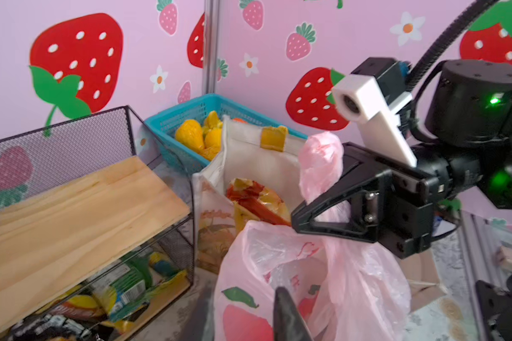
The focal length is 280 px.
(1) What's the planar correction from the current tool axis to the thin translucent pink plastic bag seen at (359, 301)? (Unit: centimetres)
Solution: 10.3 cm right / 14.3 cm down
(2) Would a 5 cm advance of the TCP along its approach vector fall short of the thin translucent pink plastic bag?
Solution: Yes
